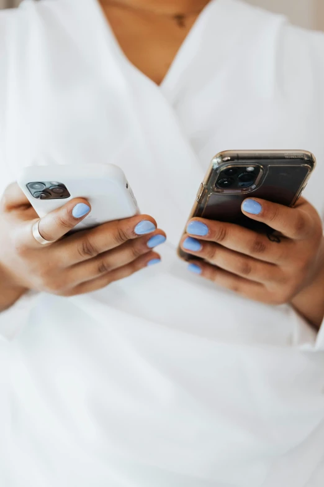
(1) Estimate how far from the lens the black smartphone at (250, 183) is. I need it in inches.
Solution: 16 inches
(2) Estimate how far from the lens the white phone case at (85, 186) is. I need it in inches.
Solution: 16 inches
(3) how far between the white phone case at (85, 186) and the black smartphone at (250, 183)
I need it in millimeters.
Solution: 116 millimeters
